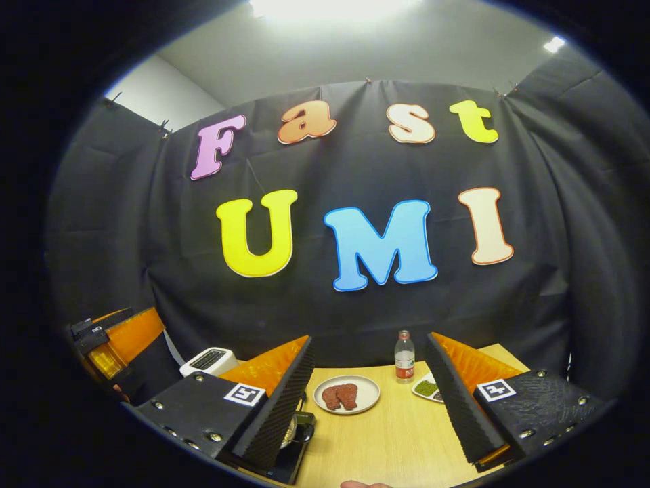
[request] The small bottle is how far from the camera? In mm, please.
[reply] approximately 521 mm
[request] How far from the camera would you say pixel x=279, y=163 is? In mm, please.
[reply] approximately 775 mm
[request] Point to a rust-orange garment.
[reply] I don't see a rust-orange garment.
